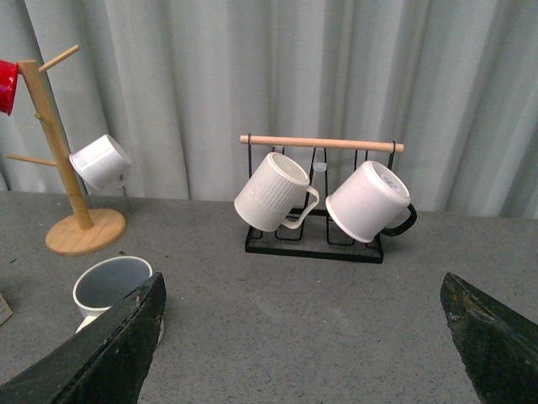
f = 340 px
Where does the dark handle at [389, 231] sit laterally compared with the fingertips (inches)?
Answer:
Right by 6.9 in.
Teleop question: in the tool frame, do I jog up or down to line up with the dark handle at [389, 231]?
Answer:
Down.
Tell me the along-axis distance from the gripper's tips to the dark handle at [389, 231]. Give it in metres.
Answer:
0.348 m.
